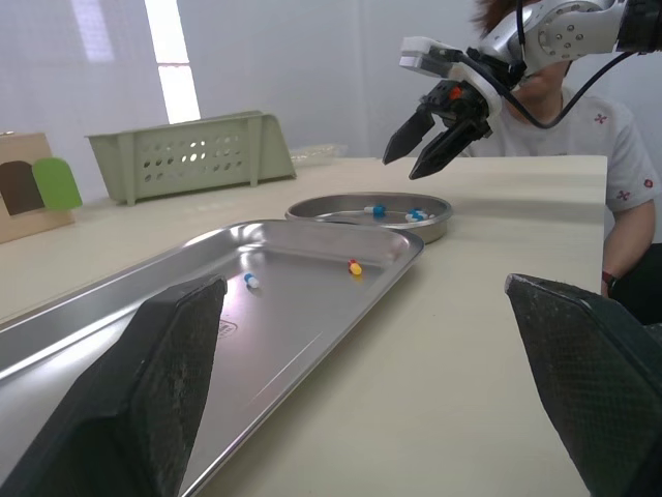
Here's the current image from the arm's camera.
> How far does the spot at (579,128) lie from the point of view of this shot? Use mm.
880 millimeters
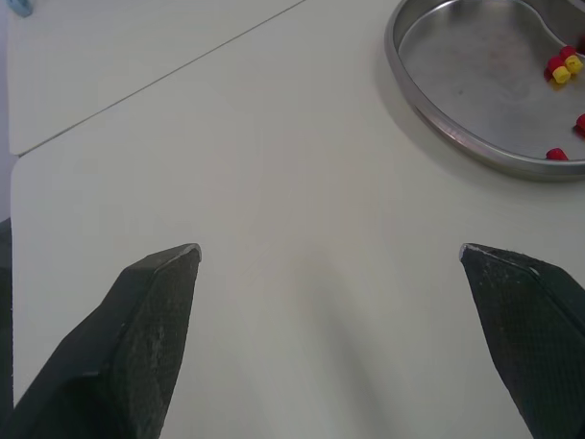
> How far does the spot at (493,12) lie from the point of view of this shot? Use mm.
246 millimeters
